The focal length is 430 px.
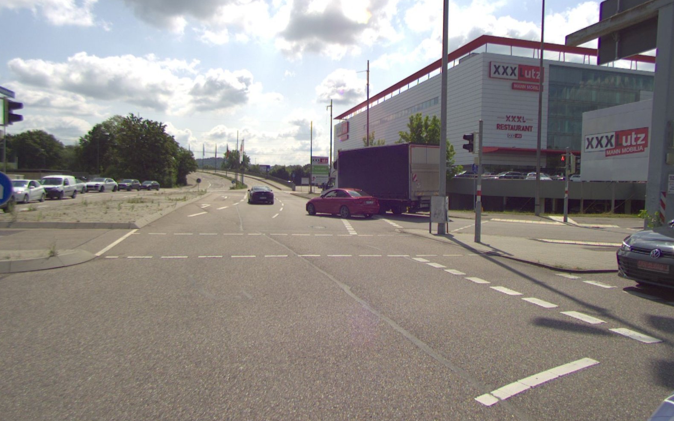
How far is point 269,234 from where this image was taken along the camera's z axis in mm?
13109

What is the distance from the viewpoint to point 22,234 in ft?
37.1

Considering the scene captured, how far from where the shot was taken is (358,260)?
890 centimetres

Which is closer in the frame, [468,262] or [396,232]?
[468,262]

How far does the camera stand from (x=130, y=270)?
24.4 feet

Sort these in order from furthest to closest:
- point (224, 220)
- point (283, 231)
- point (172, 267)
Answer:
point (224, 220), point (283, 231), point (172, 267)

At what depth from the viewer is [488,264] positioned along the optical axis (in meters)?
8.95

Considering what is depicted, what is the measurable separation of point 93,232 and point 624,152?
26.5m

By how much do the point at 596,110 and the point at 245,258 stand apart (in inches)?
1011

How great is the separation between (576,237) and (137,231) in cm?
1368

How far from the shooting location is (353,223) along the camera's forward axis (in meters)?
17.7

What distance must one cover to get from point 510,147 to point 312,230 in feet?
238

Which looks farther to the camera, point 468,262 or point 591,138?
point 591,138

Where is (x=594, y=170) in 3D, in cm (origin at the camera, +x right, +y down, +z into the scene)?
(1592, -239, 2618)

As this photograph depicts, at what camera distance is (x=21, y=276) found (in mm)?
6788

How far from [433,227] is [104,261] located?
470 inches

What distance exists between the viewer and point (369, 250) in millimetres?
10436

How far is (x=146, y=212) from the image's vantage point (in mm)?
18424

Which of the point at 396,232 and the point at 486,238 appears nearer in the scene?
the point at 486,238

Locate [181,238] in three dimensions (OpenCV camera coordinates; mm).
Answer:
(-4246, 729, 11686)

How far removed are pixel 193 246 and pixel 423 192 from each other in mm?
13947

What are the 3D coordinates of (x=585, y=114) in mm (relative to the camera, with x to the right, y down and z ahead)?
(15762, -5894, 26778)

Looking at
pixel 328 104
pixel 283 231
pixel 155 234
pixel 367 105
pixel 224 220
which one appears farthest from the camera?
pixel 328 104
